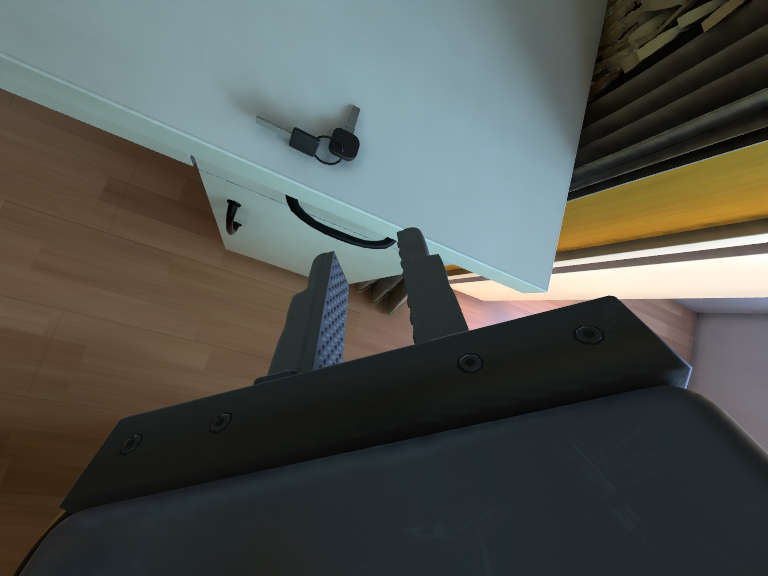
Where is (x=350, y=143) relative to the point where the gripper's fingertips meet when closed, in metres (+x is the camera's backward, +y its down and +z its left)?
(-0.077, -0.087, 0.017)

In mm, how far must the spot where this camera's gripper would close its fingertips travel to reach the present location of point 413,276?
45

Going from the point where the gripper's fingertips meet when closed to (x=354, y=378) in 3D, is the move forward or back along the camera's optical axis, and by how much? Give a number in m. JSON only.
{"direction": "back", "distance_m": 0.089}

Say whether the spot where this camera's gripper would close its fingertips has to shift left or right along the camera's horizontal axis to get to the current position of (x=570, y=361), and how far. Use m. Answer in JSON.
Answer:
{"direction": "right", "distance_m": 0.036}

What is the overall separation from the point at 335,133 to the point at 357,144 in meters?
0.016

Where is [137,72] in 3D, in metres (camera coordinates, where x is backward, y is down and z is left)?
(-0.194, -0.124, 0.142)

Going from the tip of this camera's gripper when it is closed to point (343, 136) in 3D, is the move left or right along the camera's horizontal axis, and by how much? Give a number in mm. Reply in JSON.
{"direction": "left", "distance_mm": 22}

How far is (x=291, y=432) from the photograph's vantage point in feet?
0.198

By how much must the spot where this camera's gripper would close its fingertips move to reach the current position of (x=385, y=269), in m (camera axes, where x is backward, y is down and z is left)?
(-0.401, -0.017, -0.008)

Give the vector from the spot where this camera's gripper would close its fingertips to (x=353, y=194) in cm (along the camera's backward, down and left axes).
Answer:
(-8.5, -5.4, 1.6)

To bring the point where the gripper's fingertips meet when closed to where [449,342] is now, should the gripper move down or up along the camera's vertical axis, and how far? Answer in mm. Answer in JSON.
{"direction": "down", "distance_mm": 24}

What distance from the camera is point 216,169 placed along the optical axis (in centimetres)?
33.0

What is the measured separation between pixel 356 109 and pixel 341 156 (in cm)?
4.3

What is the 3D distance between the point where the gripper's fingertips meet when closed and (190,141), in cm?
14.6

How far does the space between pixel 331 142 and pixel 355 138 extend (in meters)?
0.019

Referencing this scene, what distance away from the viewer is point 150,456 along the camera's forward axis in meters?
0.066

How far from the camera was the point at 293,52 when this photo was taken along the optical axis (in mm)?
229

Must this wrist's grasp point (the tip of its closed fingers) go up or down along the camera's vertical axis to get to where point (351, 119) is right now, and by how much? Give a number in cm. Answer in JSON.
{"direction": "up", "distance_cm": 10.6}

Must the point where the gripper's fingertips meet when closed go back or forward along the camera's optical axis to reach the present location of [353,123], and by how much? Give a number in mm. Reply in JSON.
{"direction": "forward", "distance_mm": 83}

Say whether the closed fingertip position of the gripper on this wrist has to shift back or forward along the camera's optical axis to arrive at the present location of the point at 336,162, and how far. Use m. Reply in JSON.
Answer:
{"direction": "forward", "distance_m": 0.077}
